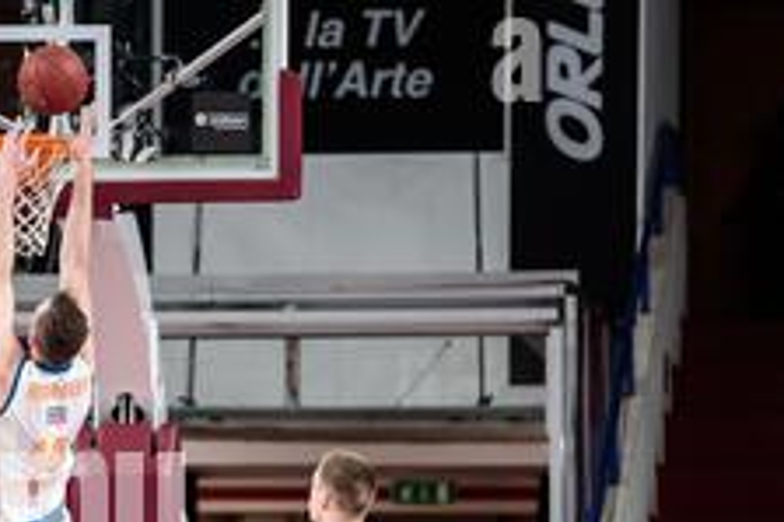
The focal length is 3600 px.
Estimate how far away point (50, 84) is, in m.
13.258
